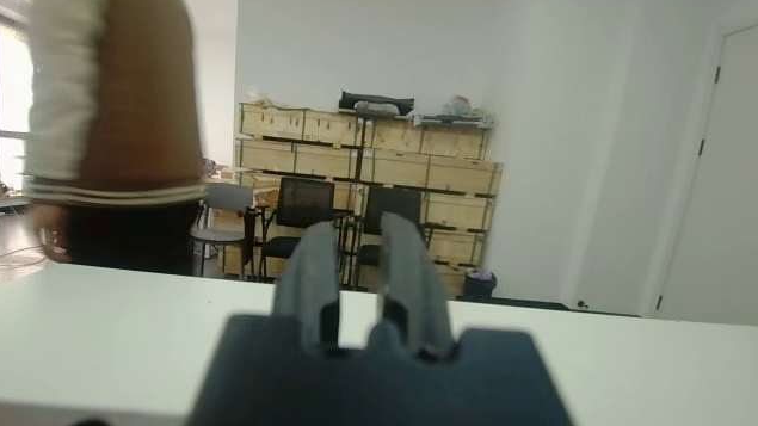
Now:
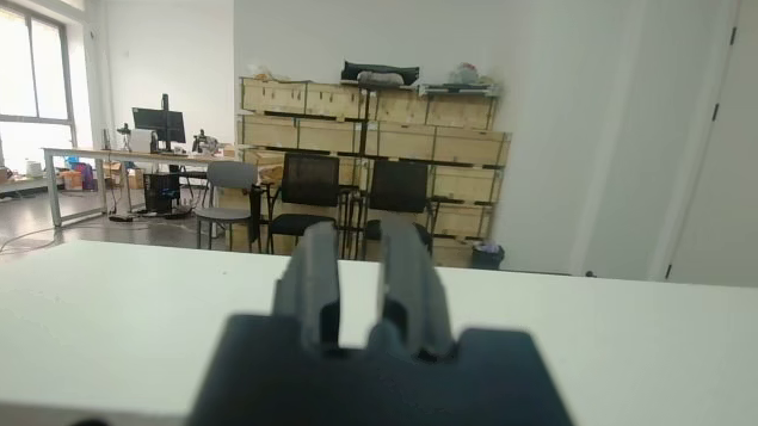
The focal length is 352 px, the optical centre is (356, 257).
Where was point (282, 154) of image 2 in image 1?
[278, 178]
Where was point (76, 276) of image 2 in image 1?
[61, 302]
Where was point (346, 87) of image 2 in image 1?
[343, 116]
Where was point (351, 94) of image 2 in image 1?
[348, 122]
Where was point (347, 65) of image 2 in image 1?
[345, 94]
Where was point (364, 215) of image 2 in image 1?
[358, 239]
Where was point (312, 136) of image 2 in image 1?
[308, 161]
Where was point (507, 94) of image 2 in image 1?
[499, 126]
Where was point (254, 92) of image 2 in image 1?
[253, 117]
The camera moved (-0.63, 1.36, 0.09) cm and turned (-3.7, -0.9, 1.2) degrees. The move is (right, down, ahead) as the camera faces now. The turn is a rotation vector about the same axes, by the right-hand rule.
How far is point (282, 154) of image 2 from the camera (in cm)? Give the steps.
Same point in image 1: (278, 178)
Lens distortion: small
Without the rotation = (278, 178) rotated by (3.7, 0.9, -1.2) degrees = (281, 156)
Parallax in y = 156 - 154 = 2 px, too small to triangulate
Estimated depth ~ 280.7 cm
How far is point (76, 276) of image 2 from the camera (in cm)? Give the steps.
Same point in image 1: (61, 302)
Lens distortion: small
Without the rotation = (61, 302) rotated by (3.7, 0.9, -1.2) degrees = (73, 285)
Parallax in y = 285 - 276 = 9 px, too small to triangulate
Estimated depth ~ 48.8 cm
